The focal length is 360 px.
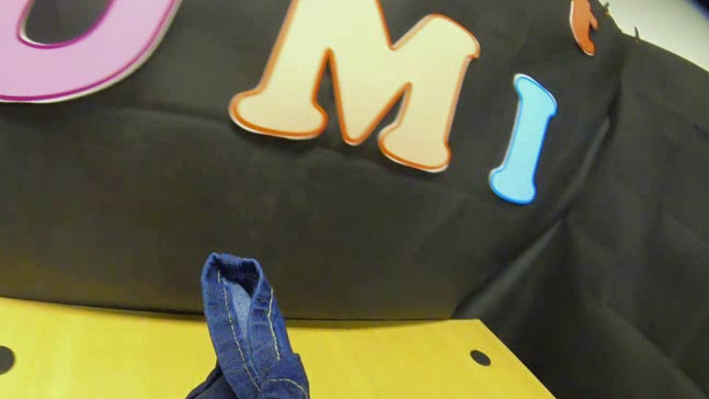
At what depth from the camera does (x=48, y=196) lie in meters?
0.286

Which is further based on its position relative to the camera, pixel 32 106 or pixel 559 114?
pixel 559 114

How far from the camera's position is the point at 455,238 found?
609 millimetres

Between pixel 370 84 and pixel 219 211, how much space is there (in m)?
0.251

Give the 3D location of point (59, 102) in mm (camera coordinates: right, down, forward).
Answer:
(-284, -139, 254)

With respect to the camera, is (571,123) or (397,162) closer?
(397,162)

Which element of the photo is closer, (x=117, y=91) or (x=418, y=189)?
(x=117, y=91)

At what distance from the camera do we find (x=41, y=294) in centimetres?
31.9

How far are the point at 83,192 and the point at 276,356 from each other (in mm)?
325

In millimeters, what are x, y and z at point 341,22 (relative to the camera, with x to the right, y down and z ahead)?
(-5, -239, 364)

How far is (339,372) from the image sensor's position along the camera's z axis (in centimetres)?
45.6

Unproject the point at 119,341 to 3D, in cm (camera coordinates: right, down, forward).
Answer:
(-30.5, 19.6, 34.5)

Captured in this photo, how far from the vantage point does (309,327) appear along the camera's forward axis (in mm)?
547

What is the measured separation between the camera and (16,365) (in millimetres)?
219

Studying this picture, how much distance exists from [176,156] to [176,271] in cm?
17.5

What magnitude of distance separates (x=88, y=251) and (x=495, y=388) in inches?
28.57

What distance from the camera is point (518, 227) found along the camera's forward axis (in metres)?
0.703

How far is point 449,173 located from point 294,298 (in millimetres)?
326

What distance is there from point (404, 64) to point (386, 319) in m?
0.505

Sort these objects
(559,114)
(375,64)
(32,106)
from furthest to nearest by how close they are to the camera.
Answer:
(559,114), (375,64), (32,106)

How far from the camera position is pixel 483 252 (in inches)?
26.44

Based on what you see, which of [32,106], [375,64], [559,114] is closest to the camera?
[32,106]

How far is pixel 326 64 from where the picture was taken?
1.235 ft
